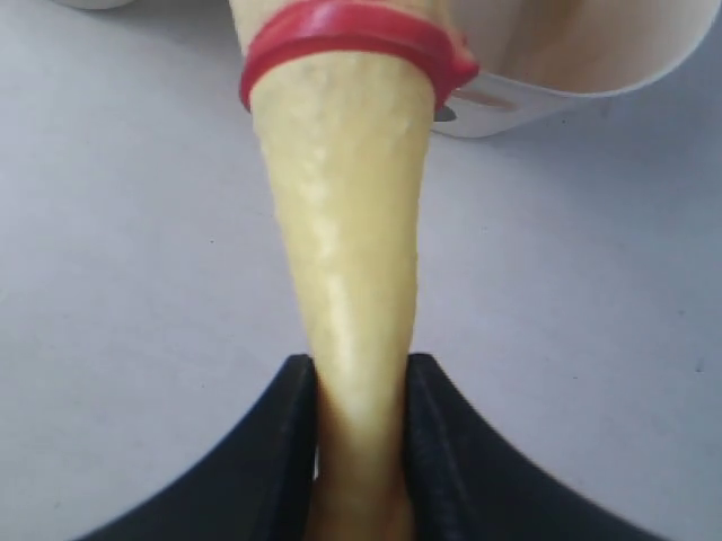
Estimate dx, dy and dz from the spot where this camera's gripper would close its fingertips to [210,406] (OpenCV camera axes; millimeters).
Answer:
(-87, 63, 211)

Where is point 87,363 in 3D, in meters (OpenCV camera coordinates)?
(-0.157, 0.068, 0.324)

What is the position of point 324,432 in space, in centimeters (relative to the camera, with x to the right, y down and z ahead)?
(-0.5, 2.8, 8.5)

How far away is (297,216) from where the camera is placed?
0.11m

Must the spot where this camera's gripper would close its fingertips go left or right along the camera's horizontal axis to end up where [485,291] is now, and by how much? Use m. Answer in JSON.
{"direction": "right", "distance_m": 0.079}

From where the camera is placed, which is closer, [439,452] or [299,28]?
[439,452]

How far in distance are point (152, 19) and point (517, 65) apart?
0.703 feet

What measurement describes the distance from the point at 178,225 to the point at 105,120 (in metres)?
0.07

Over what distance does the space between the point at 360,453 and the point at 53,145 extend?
0.986 ft

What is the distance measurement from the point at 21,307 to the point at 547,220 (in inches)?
12.37

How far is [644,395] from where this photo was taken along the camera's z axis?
0.35 metres

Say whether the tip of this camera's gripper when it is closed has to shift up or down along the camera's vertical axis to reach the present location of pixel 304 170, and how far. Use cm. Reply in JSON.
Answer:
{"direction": "up", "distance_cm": 4.6}

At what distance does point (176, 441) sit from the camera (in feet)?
1.08

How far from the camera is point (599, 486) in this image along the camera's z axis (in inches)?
13.81

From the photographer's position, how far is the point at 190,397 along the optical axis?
1.082 feet

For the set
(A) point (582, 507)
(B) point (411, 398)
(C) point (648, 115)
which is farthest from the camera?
(C) point (648, 115)

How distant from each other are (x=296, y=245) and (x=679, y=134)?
13.06 inches

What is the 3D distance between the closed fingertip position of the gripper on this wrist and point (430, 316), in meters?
0.23

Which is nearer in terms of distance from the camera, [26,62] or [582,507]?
[582,507]

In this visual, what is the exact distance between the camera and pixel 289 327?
0.33 metres

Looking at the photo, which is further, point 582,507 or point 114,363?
point 114,363

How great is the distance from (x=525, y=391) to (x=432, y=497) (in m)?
0.30

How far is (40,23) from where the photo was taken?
0.32 m

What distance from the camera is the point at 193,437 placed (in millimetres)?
331

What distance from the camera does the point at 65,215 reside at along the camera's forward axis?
0.32 meters

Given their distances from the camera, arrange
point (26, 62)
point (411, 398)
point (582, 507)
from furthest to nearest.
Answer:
point (26, 62), point (411, 398), point (582, 507)

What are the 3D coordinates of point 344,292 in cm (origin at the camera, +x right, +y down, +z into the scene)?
(-0.3, 0.8, 10.0)
